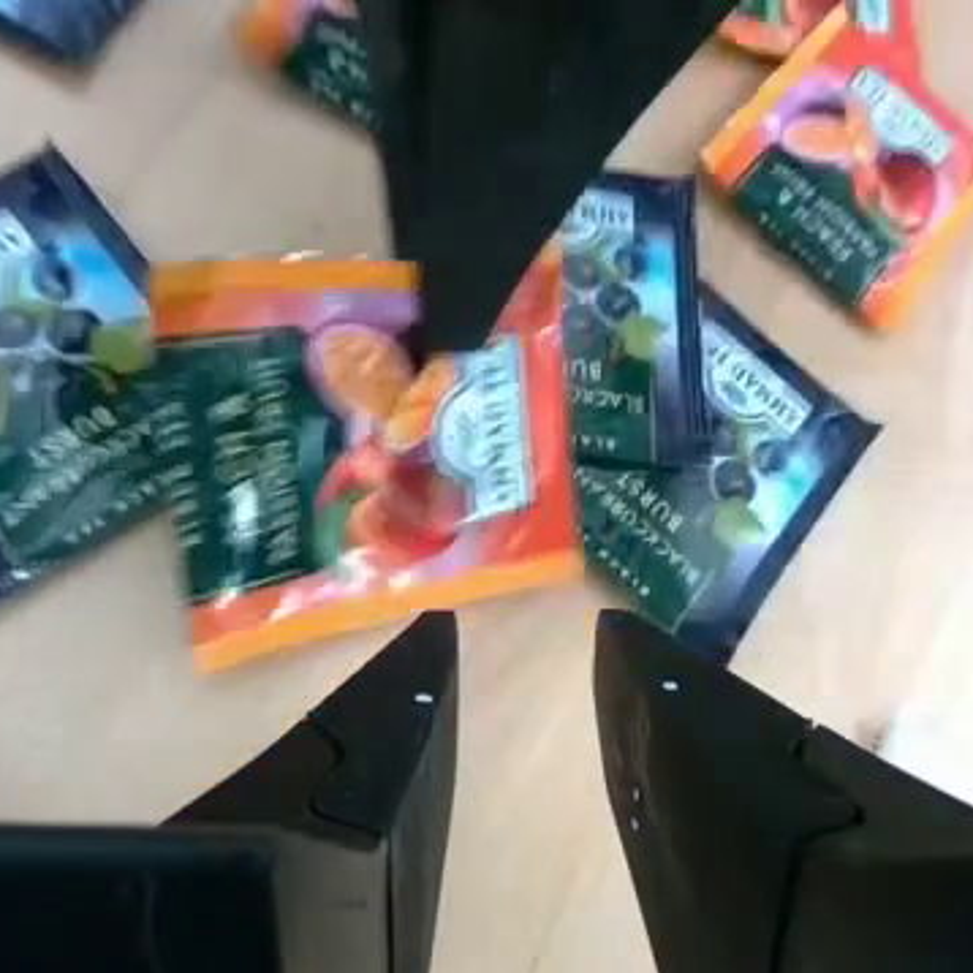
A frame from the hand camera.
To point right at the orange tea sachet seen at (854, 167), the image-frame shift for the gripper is up.
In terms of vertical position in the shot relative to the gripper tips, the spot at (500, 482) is further up.
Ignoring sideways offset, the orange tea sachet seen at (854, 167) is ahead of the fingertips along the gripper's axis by 149 millimetres.
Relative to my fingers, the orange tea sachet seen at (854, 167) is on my right.
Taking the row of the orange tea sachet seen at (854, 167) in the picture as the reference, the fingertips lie below it.
